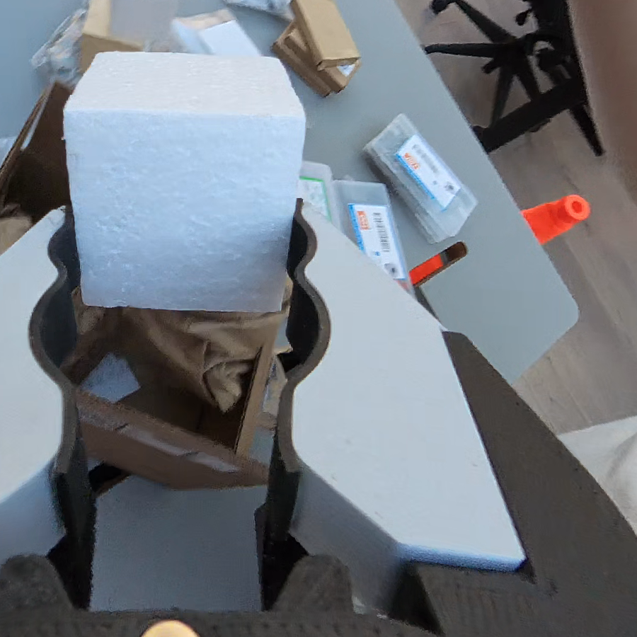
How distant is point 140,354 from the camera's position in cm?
45.0

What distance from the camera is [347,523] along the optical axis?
7.1 cm

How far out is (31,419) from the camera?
7.2 cm

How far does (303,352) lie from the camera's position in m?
0.11

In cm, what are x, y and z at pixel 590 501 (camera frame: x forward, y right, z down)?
(7.8, 3.0, 2.0)

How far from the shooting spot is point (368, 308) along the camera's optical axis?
102 mm

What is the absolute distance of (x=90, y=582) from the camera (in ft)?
1.23

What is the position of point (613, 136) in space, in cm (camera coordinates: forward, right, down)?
(42.5, 19.0, -12.6)

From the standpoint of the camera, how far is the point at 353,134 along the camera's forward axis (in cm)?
72.4

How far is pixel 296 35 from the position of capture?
2.186ft

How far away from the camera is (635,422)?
0.39m

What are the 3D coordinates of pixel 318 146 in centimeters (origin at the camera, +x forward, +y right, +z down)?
(67.9, -0.4, -20.8)
